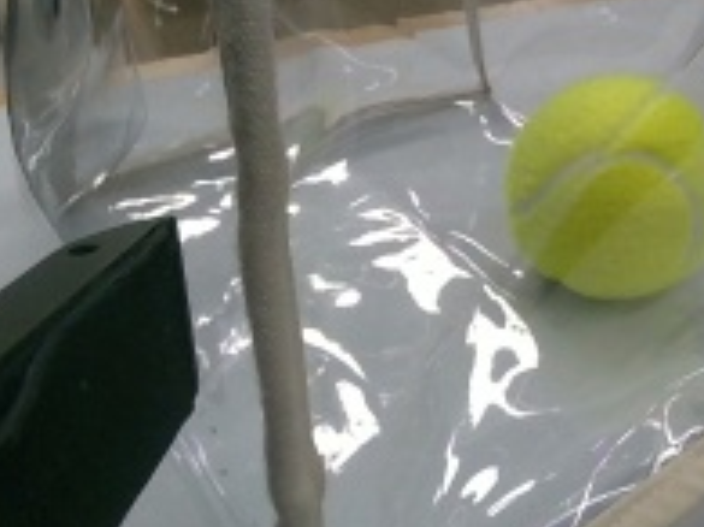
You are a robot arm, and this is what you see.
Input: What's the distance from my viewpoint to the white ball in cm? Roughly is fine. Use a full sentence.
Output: I can't see the white ball here.
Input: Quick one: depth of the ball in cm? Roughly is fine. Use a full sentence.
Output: Looking through the camera, the ball is about 21 cm away.
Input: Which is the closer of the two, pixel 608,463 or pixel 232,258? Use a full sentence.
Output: Of pixel 608,463 and pixel 232,258, the lower depth value goes to pixel 608,463.
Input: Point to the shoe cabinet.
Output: I can't spot any shoe cabinet.
